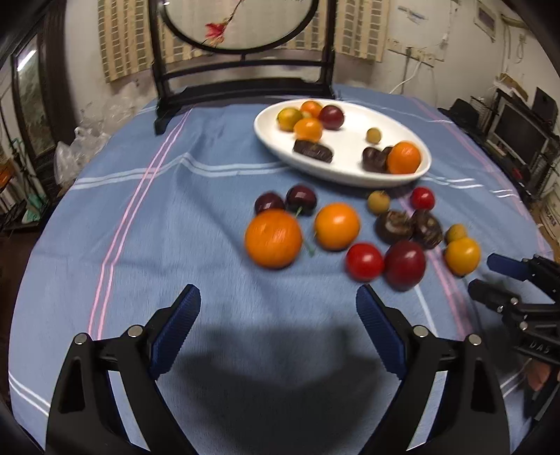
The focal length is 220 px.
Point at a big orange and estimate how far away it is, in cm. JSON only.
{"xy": [273, 236], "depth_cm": 15.0}
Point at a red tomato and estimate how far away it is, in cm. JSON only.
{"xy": [364, 259], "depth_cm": 14.7}
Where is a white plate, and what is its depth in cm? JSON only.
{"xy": [347, 142], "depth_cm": 29.0}
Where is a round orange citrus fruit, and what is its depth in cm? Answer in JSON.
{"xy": [405, 158], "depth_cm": 19.5}
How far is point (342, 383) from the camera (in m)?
0.109
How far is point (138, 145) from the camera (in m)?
0.294
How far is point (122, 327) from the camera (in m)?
0.125
